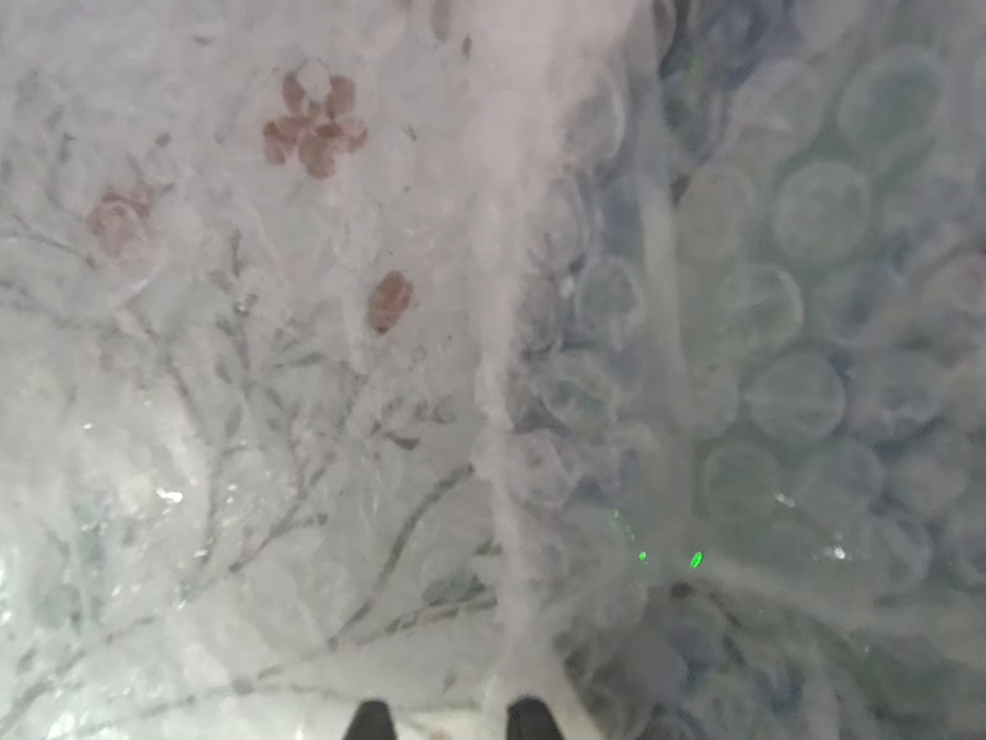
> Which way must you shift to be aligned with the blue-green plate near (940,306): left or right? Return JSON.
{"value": "right"}
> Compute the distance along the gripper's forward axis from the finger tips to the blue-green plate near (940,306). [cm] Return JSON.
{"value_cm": 2}
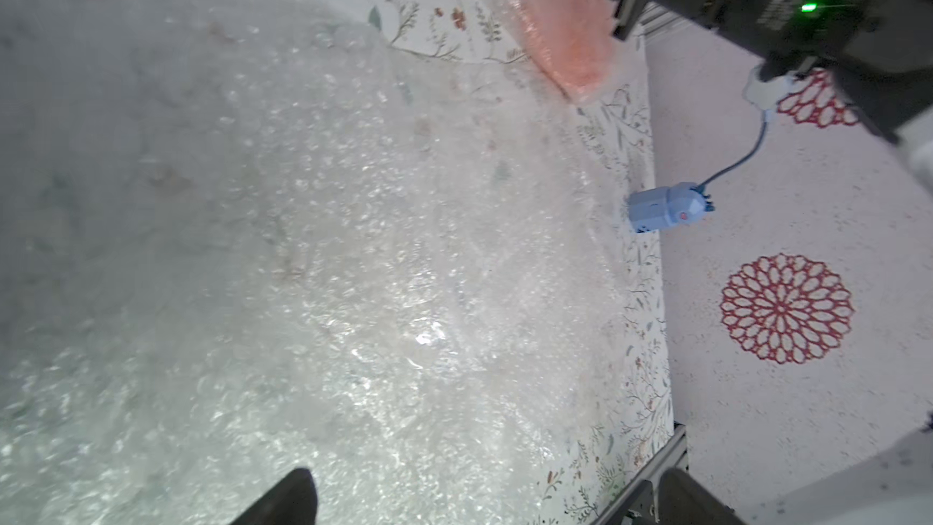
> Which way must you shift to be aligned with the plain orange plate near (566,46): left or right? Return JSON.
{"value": "right"}
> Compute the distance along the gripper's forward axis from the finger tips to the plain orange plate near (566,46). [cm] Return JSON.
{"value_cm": 38}
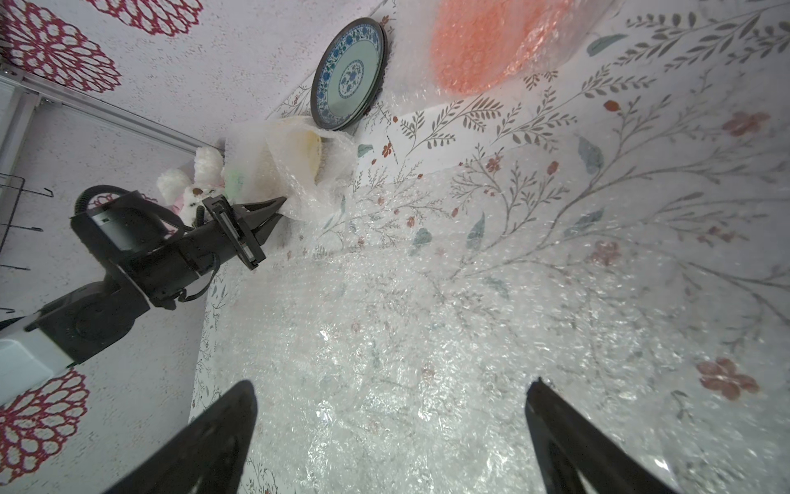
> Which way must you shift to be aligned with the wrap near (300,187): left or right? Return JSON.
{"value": "left"}
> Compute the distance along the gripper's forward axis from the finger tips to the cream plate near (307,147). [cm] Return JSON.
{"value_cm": 33}
